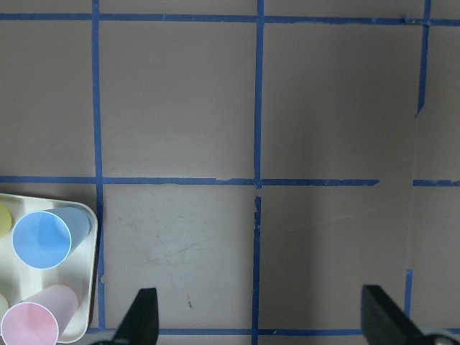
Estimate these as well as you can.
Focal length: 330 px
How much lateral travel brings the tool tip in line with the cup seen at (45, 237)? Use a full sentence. The left-right offset of the cup seen at (45, 237) with respect to the end effector is 28.0 centimetres to the left.
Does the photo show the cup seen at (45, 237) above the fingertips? Yes.
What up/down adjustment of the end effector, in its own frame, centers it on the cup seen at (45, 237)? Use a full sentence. The up/down move of the end effector in its own frame that lines it up with the cup seen at (45, 237) is 6.9 centimetres down.
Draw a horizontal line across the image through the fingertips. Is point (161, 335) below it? Yes.
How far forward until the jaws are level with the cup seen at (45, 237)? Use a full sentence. The approach-axis offset between the TCP and the cup seen at (45, 237) is 30.6 centimetres.
